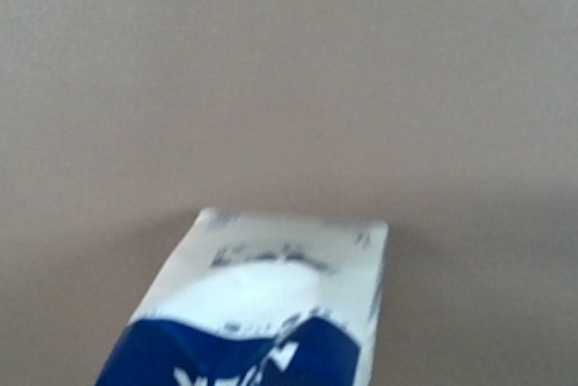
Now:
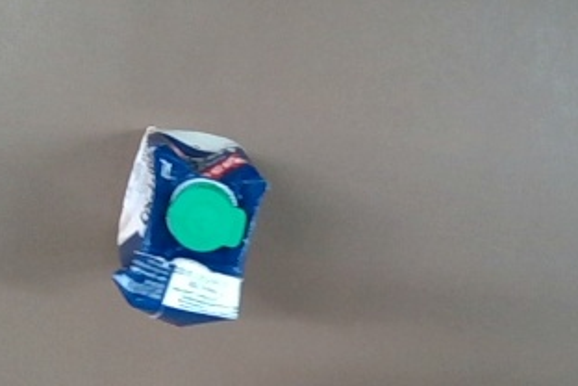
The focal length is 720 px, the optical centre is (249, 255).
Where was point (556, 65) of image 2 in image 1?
out of view
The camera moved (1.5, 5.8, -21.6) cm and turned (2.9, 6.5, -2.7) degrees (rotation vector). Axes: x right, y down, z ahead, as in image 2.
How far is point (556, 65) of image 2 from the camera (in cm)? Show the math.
Same point in image 1: out of view, so can't triangulate
Estimated depth ≈ 52.5 cm
